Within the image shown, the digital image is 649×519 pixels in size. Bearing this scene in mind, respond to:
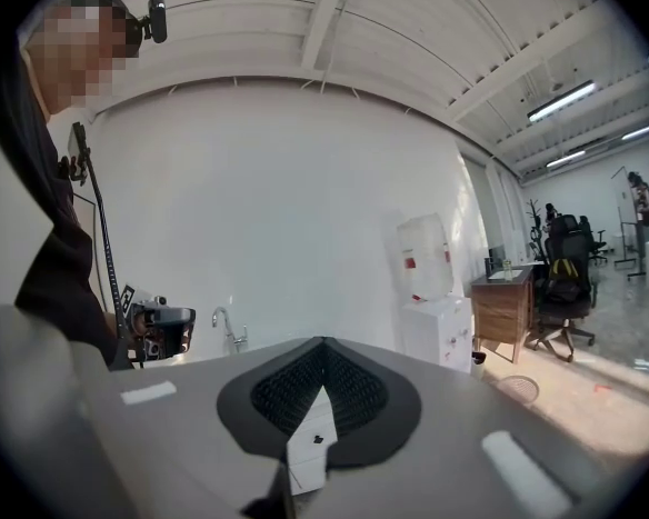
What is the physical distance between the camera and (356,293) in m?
1.048

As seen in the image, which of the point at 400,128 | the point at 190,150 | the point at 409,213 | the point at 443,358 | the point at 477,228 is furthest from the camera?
the point at 477,228

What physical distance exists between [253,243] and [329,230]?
457 millimetres

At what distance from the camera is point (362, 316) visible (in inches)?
41.21

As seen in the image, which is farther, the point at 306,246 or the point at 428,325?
the point at 306,246

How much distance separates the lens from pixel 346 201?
3.604 ft

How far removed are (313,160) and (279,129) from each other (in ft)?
1.180

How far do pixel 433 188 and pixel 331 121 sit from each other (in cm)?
115.1

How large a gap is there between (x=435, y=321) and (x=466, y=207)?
1.734 m

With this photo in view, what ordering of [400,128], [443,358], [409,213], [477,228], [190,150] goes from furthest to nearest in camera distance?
1. [477,228]
2. [400,128]
3. [409,213]
4. [190,150]
5. [443,358]

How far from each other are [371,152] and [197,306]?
1631 millimetres

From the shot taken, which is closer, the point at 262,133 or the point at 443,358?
the point at 443,358

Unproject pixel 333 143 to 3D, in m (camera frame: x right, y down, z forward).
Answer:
(0.069, -0.880, 1.130)

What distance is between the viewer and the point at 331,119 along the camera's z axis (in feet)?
3.796

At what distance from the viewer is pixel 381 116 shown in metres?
1.350

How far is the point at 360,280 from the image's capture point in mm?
1069

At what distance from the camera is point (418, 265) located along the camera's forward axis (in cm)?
82.8

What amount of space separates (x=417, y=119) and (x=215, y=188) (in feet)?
7.634

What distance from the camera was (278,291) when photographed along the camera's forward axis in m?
0.911

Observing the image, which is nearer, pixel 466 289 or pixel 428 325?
pixel 428 325

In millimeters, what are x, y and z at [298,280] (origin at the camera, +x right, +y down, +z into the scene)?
(-149, 121, 951)

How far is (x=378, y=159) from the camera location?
124.0 centimetres

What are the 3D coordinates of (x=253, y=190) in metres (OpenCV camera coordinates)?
(-0.423, -0.412, 0.926)
